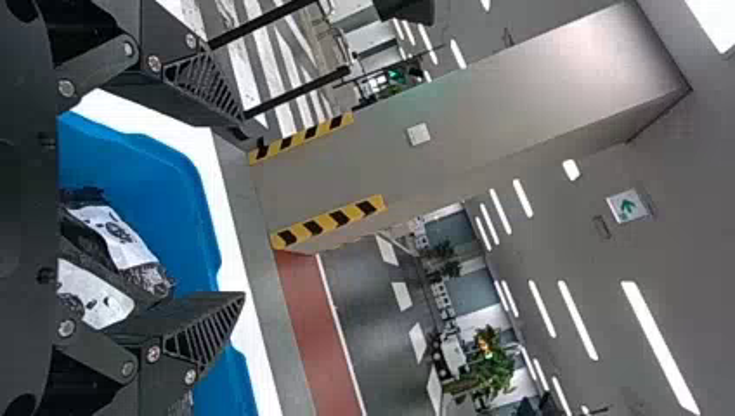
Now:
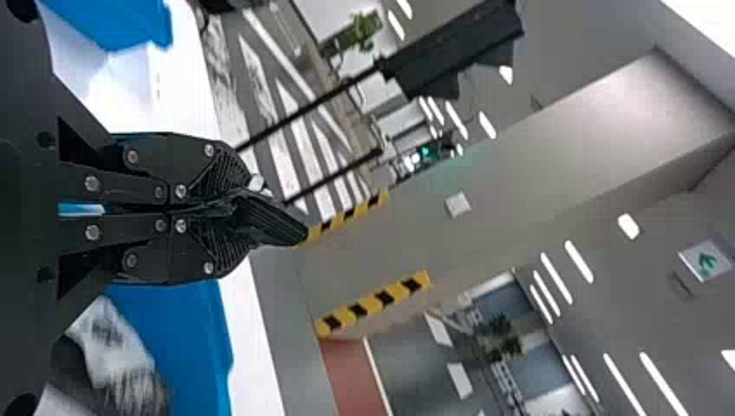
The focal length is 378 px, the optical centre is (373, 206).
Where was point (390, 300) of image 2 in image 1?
[345, 220]
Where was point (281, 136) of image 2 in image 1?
[242, 42]
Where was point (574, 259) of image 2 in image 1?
[519, 195]
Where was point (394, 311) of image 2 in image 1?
[347, 230]
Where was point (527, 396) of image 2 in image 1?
[459, 311]
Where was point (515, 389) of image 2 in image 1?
[449, 305]
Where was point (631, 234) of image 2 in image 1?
[572, 177]
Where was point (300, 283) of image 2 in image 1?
[258, 198]
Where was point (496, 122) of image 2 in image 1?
[467, 53]
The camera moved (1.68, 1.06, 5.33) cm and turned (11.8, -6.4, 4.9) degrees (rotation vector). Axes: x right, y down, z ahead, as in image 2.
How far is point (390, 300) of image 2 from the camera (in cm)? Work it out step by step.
In image 1: (345, 220)
Lens distortion: small
Without the rotation = (345, 220) rotated by (-11.8, 6.4, -4.9) degrees = (392, 300)
Parallax in x = 392 - 390 = 2 px, too small to triangulate
Depth by eye ≈ 233.0 cm
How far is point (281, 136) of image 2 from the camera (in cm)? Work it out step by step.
In image 1: (242, 42)
Lens distortion: small
Without the rotation = (242, 42) rotated by (-11.8, 6.4, -4.9) degrees = (285, 140)
Parallax in x = 285 - 281 = 4 px, too small to triangulate
Depth by eye ≈ 379.6 cm
